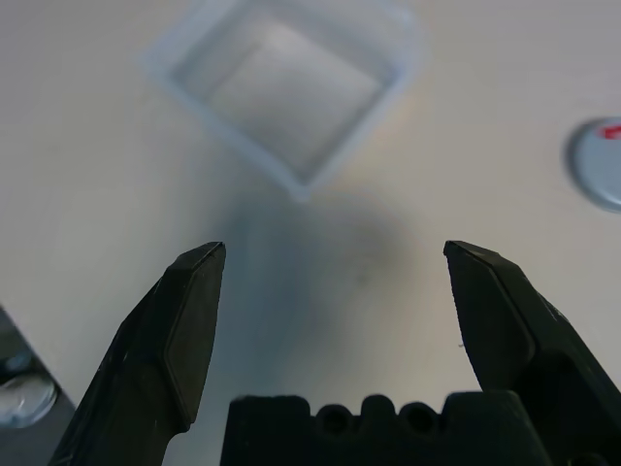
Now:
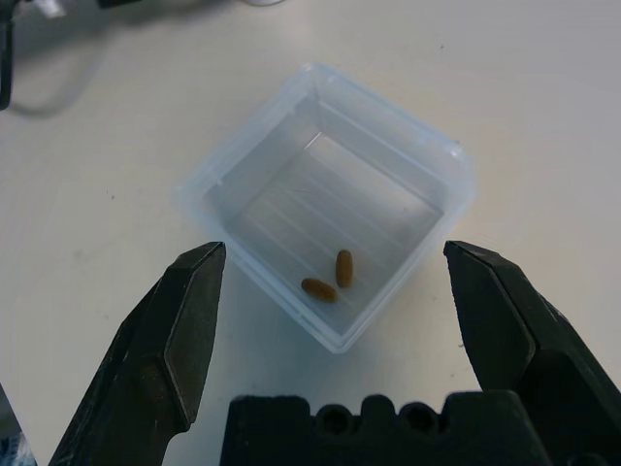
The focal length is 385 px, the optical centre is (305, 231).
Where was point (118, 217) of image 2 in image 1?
[77, 112]
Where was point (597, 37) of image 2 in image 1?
out of view
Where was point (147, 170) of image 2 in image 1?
[103, 65]
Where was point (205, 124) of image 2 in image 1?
[159, 19]
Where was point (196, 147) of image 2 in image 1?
[152, 41]
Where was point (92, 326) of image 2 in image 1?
[60, 213]
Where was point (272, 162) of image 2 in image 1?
[230, 50]
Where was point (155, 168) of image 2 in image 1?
[111, 63]
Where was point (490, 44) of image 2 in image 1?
out of view
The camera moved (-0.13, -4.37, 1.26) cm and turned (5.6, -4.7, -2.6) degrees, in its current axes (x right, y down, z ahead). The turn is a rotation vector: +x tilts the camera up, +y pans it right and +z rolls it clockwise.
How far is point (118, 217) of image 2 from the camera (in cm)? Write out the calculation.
Match in image 1: (77, 112)
Lens distortion: small
Corrected for the turn = (77, 112) rotated by (-5.6, 4.7, 2.6) degrees = (127, 147)
Parallax in y = 147 - 217 = -70 px
Pixels from centre = 147 - 231 = -84 px
Depth = (focal length * move down - pixels from centre * move ahead) / parallax = (385 * (-4.37) - (-84) * 1.26) / (-70) = (-1682.45 - (-105.84)) / (-70) = -1576.61 / (-70) = 22.5 cm
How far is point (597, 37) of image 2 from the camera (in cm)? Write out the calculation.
Match in image 1: out of view, so can't triangulate
Depth ~ 22.1 cm
